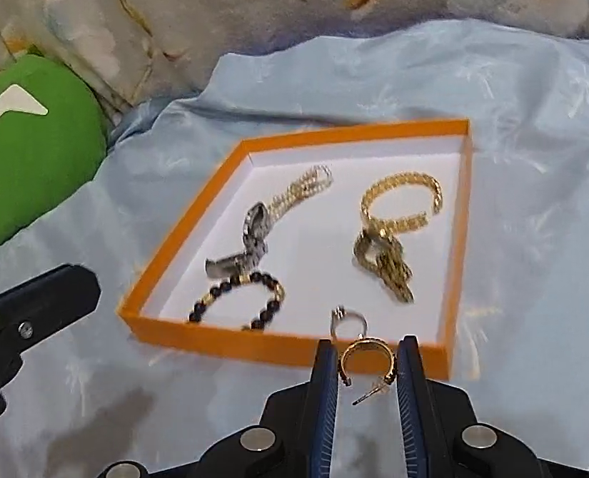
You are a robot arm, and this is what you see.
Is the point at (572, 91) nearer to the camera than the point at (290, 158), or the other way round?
point at (572, 91)
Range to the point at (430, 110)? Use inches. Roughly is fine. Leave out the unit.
14
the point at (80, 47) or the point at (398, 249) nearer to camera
point at (398, 249)
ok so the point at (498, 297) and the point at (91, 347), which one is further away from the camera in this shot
point at (91, 347)
